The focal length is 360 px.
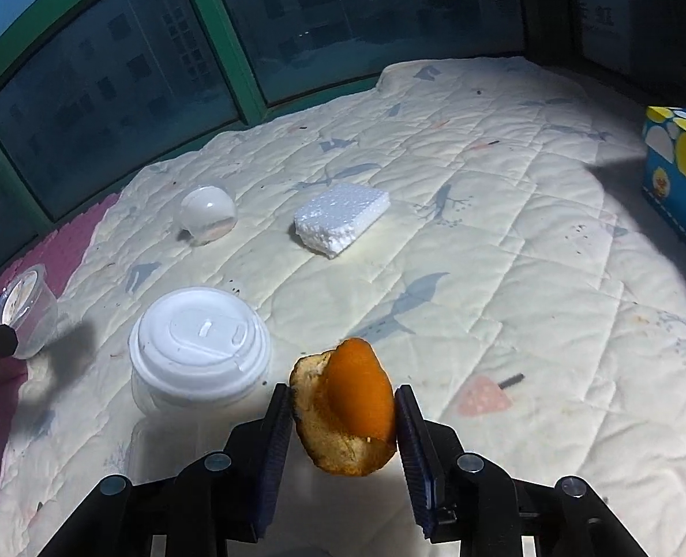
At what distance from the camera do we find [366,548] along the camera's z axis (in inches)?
5.01

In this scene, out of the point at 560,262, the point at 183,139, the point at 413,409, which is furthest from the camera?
the point at 183,139

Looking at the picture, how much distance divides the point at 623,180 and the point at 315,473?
0.347m

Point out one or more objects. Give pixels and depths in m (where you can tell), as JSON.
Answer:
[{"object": "foam block", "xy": [340, 218], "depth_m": 0.260}, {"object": "white lidded cup", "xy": [202, 354], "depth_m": 0.190}, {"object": "orange peel", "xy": [349, 406], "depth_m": 0.107}, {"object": "clear dome lid", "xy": [209, 214]}]

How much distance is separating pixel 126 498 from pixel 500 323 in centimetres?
19.7

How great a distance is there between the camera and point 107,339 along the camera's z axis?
289 mm

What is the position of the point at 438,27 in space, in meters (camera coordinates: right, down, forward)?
(0.181, -0.487, 0.540)

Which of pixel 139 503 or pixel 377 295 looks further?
pixel 377 295

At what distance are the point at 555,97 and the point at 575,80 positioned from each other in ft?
0.437

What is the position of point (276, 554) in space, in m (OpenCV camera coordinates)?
(-0.033, 0.134, 0.132)

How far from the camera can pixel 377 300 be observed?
23.2 cm

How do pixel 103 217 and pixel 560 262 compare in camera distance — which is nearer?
pixel 560 262

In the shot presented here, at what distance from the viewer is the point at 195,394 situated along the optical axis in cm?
17.8

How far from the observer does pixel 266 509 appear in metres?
0.068

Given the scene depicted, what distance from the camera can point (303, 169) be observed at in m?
0.402

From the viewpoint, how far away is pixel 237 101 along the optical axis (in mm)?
583

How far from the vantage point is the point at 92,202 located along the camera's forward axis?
654 mm

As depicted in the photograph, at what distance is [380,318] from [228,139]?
495 mm
